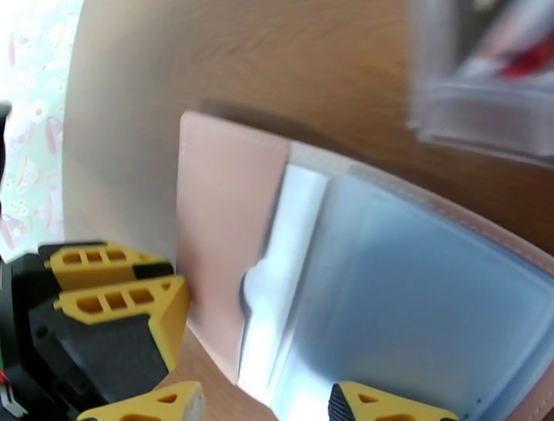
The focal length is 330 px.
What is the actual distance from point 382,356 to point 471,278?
3.4 cm

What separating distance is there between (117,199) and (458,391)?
0.24 meters

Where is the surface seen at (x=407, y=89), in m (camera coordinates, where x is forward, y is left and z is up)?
(0.076, -0.034, 0.032)

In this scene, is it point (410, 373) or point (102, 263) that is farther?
point (102, 263)

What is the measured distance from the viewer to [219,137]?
11.3 cm

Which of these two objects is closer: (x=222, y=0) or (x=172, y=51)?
(x=222, y=0)

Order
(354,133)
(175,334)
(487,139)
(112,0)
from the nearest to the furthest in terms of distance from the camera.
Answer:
(487,139) < (354,133) < (175,334) < (112,0)

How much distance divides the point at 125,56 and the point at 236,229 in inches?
7.12

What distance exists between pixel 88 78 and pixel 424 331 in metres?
0.36

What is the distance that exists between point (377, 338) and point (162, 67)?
16.8 centimetres

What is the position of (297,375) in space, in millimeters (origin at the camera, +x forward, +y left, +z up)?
(104, -7, -58)

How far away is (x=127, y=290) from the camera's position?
0.11 metres

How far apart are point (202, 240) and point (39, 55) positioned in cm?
53.2

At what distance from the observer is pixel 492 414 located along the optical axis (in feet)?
0.19

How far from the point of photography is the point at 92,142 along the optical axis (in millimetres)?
270

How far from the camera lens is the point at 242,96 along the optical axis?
119 mm

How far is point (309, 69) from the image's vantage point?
0.10 metres

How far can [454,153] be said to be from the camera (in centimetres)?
7.0

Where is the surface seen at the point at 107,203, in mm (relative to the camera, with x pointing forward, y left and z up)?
(243, 140, 7)

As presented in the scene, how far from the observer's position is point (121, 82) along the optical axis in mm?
207

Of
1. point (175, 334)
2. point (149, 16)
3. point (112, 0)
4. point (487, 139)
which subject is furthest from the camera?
point (112, 0)

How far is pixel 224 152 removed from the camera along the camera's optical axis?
112 millimetres

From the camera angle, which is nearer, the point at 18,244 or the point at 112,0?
the point at 112,0
